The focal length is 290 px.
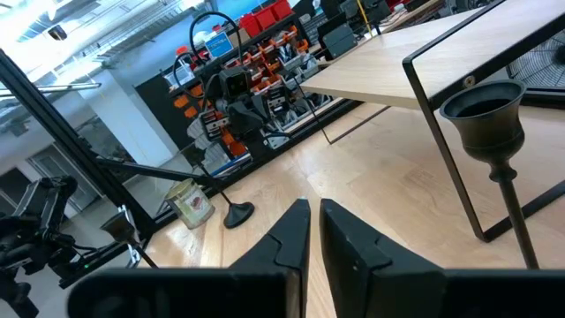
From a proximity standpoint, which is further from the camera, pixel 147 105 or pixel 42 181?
pixel 147 105

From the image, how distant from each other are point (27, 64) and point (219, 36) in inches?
116.77

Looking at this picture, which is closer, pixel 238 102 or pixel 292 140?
pixel 238 102

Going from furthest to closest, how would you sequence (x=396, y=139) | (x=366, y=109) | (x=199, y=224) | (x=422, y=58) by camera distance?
(x=366, y=109) → (x=199, y=224) → (x=396, y=139) → (x=422, y=58)

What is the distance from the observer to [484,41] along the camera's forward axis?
248 millimetres

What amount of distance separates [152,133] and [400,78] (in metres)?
4.410

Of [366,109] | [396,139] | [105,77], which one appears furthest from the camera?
[105,77]

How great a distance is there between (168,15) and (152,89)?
1067 mm

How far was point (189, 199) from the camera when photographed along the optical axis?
24.47 inches

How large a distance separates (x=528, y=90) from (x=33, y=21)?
14.578ft

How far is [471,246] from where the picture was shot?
0.258m

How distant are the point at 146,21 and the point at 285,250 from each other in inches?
185.98

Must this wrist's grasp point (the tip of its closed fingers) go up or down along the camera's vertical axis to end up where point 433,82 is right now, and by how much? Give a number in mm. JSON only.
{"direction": "up", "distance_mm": 83}

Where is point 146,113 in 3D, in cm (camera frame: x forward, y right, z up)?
(411.7, -198.1, 70.0)

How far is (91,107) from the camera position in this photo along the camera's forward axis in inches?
153.83

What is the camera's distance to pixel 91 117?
3928 millimetres

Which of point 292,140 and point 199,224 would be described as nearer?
point 199,224

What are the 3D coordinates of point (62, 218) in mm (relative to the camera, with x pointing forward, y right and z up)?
(820, -642, -164)

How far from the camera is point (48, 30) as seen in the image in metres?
3.400

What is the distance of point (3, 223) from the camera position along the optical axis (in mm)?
658

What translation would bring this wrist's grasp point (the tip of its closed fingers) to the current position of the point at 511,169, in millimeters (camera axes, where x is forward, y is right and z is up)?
(24, 96, 15)

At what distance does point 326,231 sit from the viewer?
3.55 inches

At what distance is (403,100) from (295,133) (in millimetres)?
532

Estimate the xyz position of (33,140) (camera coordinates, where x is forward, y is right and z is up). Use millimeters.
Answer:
(3652, -3237, 283)

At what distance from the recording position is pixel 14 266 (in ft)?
2.023

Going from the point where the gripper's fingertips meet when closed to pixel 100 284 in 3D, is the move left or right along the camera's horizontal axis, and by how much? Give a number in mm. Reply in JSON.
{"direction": "left", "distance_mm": 33}

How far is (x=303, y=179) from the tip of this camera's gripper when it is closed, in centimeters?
45.0
